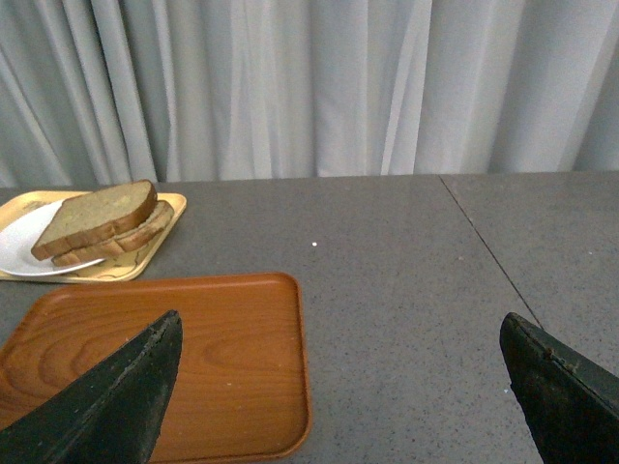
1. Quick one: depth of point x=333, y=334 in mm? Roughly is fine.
405
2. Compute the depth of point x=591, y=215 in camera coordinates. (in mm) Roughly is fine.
606
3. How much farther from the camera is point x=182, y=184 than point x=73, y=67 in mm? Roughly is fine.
117
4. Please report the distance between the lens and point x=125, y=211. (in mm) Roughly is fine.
467
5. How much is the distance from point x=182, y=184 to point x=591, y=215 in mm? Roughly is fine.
696
